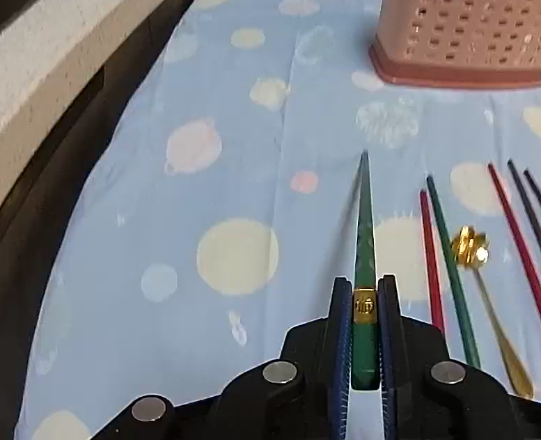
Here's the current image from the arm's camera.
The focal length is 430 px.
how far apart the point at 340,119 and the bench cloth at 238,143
0.083 metres
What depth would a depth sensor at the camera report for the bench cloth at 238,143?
0.315 metres
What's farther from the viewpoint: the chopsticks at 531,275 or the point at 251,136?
the point at 251,136
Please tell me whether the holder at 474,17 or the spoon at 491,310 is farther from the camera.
the holder
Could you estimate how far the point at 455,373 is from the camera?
0.070 metres
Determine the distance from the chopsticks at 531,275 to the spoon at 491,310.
0.042 metres
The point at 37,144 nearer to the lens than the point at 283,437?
no
